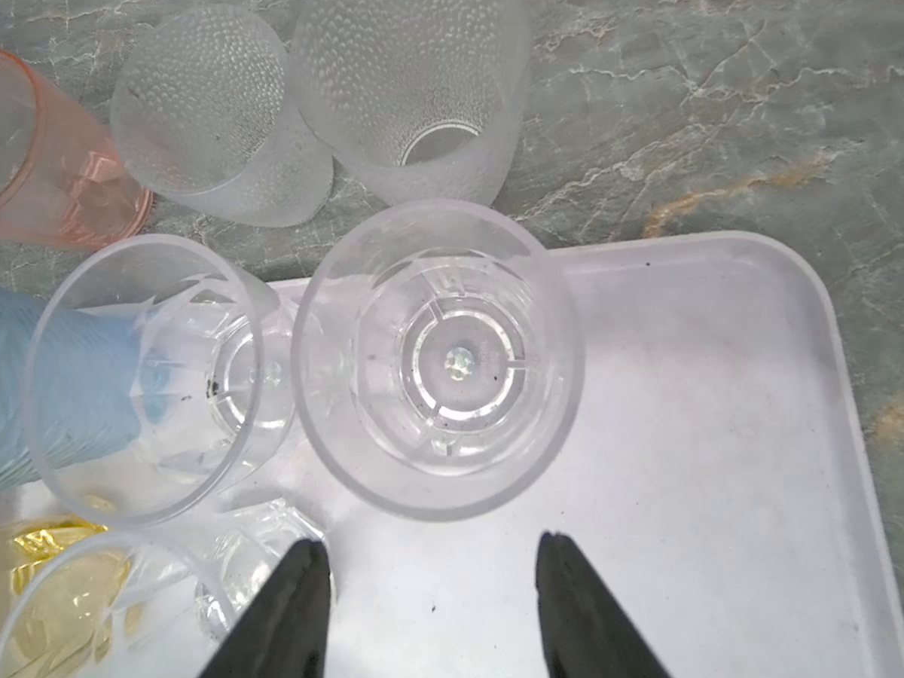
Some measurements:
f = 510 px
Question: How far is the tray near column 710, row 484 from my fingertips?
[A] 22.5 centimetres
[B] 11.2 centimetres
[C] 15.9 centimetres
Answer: C

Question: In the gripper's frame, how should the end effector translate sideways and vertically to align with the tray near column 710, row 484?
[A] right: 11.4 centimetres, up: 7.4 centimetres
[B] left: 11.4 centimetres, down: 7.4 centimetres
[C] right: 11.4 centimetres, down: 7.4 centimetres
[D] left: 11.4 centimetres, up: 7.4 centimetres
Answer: C

